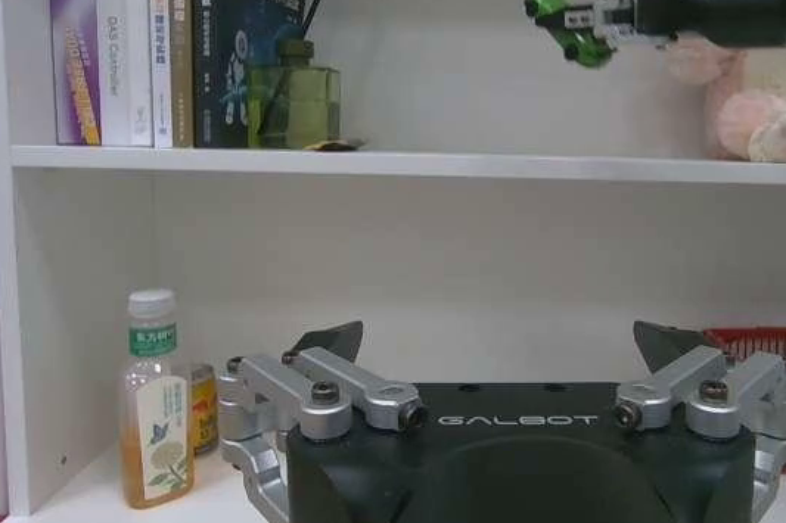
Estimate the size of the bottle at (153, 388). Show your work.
True size ≈ 20.6 cm
Edges: (148, 291), (159, 503)
Size in pixels = √((159 - 148)² + (503 - 291)²) = 212 px
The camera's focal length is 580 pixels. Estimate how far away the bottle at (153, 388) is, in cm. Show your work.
Distance = focal length × true size / size in pixels = 580 × 20.6 / 212 = 56.4 cm
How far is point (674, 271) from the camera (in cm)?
77.7
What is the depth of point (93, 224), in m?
0.627
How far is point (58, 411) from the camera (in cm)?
57.3
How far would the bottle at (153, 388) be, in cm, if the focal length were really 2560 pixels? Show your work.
Distance = focal length × true size / size in pixels = 2560 × 20.6 / 212 = 248.8 cm
